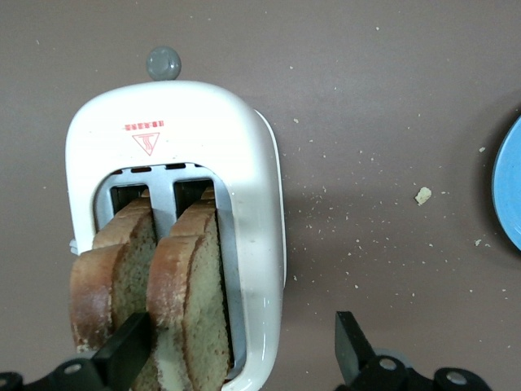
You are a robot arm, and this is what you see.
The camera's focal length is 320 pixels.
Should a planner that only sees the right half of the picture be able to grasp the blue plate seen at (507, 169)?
Yes
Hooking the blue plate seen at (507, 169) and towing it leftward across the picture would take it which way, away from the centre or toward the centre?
Toward the centre
